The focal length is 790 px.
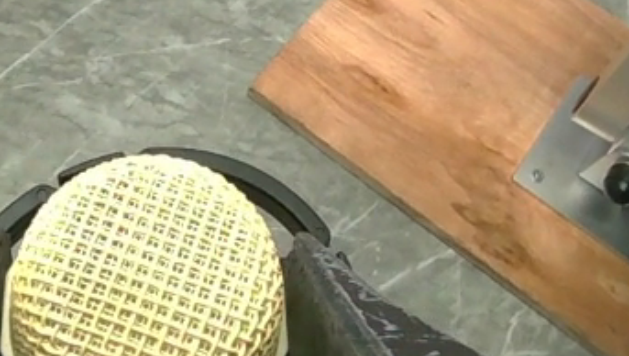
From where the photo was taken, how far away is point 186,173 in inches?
5.00

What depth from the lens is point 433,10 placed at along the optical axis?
0.579m

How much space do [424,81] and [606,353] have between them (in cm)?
20.3

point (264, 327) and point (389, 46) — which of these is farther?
point (389, 46)

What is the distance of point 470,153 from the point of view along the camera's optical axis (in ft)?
1.783

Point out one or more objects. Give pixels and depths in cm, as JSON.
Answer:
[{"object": "wooden board", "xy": [507, 127], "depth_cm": 55.7}]

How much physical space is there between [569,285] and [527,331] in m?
0.039

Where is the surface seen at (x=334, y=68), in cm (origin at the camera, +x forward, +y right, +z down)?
(54.4, 1.2, -7.4)

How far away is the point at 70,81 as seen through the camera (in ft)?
1.675

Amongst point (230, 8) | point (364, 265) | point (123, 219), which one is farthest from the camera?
point (230, 8)

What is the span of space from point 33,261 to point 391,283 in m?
0.408

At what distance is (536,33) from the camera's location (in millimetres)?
591

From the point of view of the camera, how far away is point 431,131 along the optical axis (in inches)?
21.39

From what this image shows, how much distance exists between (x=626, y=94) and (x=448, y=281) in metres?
0.151

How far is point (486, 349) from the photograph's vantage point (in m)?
0.510

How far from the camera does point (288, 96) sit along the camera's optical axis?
530 millimetres

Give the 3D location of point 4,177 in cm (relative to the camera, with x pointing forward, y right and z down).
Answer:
(47.7, -19.5, 0.0)
